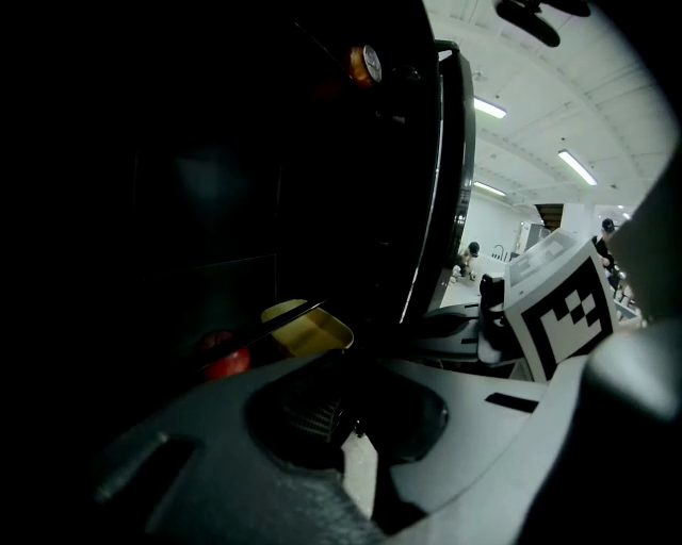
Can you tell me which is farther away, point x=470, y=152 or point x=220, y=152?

Point x=220, y=152

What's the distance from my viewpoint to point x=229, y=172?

8.9 inches

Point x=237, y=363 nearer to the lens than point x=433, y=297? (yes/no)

Yes

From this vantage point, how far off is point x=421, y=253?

8.8 inches

